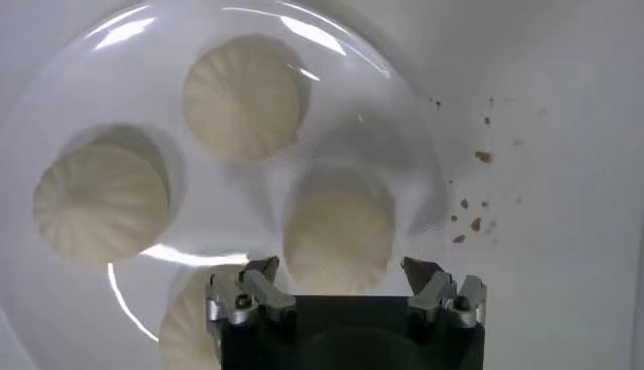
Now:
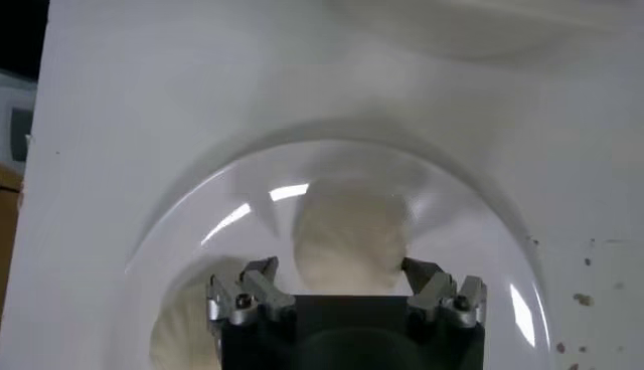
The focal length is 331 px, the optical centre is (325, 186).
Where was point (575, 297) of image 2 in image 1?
[476, 154]
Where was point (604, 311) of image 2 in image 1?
[503, 167]
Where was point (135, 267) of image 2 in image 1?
[15, 136]
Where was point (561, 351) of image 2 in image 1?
[465, 208]
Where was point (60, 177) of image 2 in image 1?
out of view
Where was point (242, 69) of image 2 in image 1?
out of view
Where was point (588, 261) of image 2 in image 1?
[487, 120]
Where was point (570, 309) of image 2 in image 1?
[472, 167]
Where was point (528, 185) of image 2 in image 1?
[428, 46]
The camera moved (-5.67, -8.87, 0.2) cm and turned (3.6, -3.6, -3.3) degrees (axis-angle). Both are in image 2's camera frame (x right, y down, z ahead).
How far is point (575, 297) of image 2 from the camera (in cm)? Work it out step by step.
Same point in image 1: (476, 154)
Lens distortion: small
Corrected for the turn = (476, 154) rotated by (-3.6, 3.6, 3.3) degrees = (502, 184)
Shift in y = 184 − 297 = -113 px
Pixels from centre = 184 − 186 = -2 px
Depth = (focal length × move down − pixels from centre × move ahead) / shift = (331 × (-8.87) − (-2) × 0.2) / (-113) = (-2935.97 − (-0.4)) / (-113) = -2935.57 / (-113) = 26.0 cm
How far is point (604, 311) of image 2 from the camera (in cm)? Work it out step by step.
Same point in image 1: (503, 167)
Lens distortion: small
Corrected for the turn = (503, 167) rotated by (-3.6, 3.6, 3.3) degrees = (531, 199)
Shift in y = 199 − 311 = -112 px
Pixels from centre = 199 − 186 = 13 px
Depth = (focal length × move down − pixels from centre × move ahead) / shift = (331 × (-8.87) − 13 × 0.2) / (-112) = (-2935.97 − 2.6) / (-112) = -2938.57 / (-112) = 26.2 cm
